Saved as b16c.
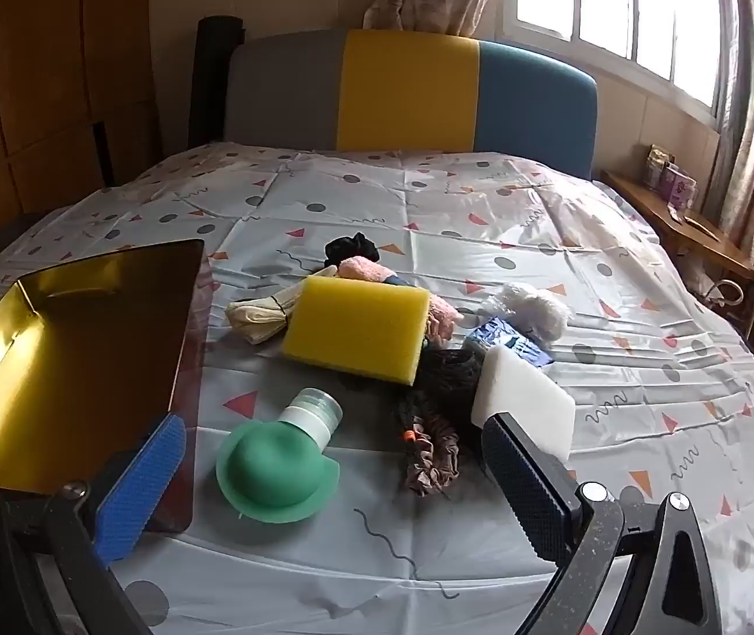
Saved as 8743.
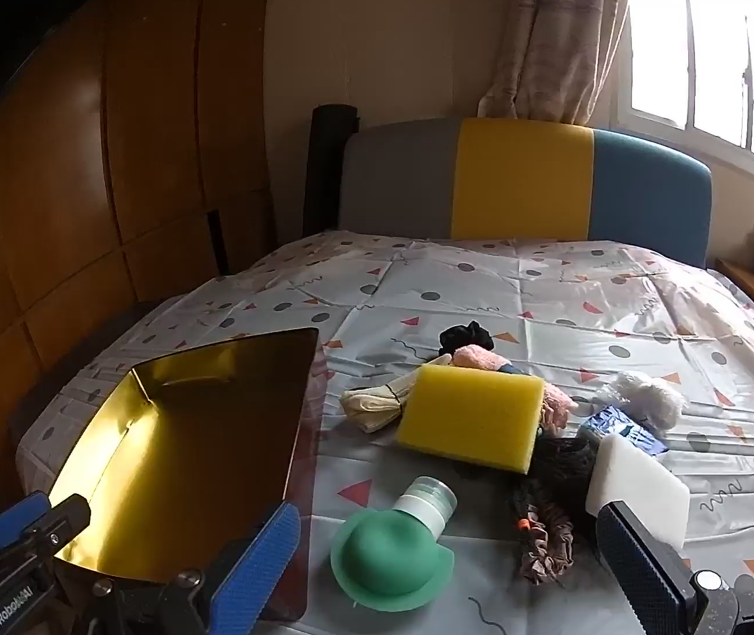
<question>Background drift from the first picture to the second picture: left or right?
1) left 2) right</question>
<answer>2</answer>
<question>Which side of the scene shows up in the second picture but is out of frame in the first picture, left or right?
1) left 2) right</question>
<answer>1</answer>
